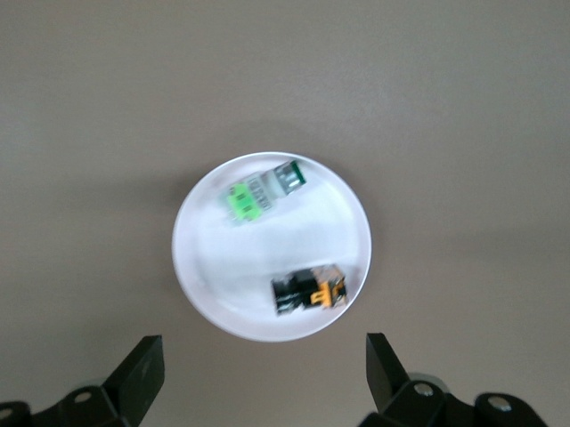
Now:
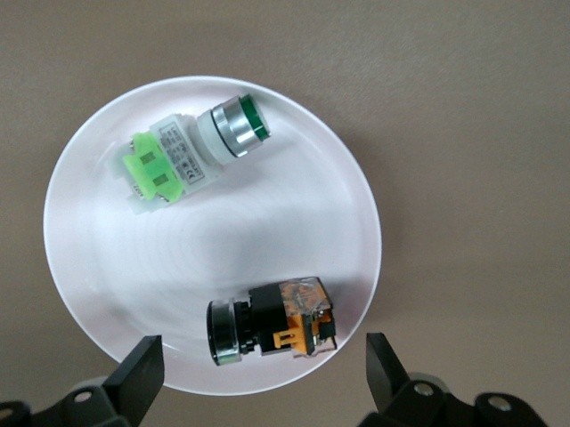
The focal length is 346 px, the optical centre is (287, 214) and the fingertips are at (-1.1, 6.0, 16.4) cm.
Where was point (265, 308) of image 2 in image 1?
[304, 281]
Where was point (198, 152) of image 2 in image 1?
[268, 193]
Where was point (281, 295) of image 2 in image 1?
[313, 274]
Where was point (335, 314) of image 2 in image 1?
[345, 283]
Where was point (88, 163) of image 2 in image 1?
[203, 200]
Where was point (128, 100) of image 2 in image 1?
[228, 165]
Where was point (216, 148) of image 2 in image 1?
[278, 190]
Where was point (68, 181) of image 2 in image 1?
[191, 210]
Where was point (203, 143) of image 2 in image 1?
[271, 188]
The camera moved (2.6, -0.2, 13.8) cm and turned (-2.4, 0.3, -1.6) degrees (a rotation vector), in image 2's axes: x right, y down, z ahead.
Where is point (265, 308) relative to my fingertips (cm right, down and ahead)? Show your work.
In image 1: (304, 281)
Lens distortion: small
With the camera's turn undone = (304, 281) rotated by (2.4, -0.3, 1.6) degrees = (300, 266)
Shift in y = 266 - 308 = -42 px
Pixels from centre = 266 - 214 = 52 px
Depth = (focal length * move down - pixels from centre * move ahead) / shift = (346 * (-0.2) - 52 * 13.8) / (-42) = (-69.2 - 717.6) / (-42) = -786.8 / (-42) = 18.7 cm
Right of the camera = (x - centre x) * depth / focal length = (265 - 287) * 18.7 / 346 = -1.2 cm
Down from the camera = (y - centre y) * depth / focal length = (308 - 214) * 18.7 / 346 = 5.1 cm
From the fingertips = (right, down, depth) - fingertips = (-1.2, 5.1, 18.7) - (-1.1, 6.0, 16.4) = (-0.1, -0.9, 2.3) cm
Would closing now pinch that exact spot? no
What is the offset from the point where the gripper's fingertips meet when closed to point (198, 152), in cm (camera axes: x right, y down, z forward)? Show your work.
In image 1: (268, 193)
Lens distortion: small
With the camera's turn undone = (268, 193) rotated by (2.4, -0.3, 1.6) degrees = (267, 178)
Shift in x = 267 - 198 = 69 px
Pixels from centre = 267 - 287 = -20 px
Depth = (focal length * move right - pixels from centre * move ahead) / shift = (346 * 2.6 - (-20) * 13.8) / 69 = (899.6 - (-276)) / 69 = 1175.6 / 69 = 17.0 cm
Right of the camera = (x - centre x) * depth / focal length = (198 - 287) * 17.0 / 346 = -4.4 cm
Down from the camera = (y - centre y) * depth / focal length = (152 - 214) * 17.0 / 346 = -3.0 cm
From the fingertips = (right, down, depth) - fingertips = (-4.4, -3.0, 17.0) - (-1.1, 6.0, 16.4) = (-3.3, -9.0, 0.6) cm
Would closing now pinch that exact spot? no
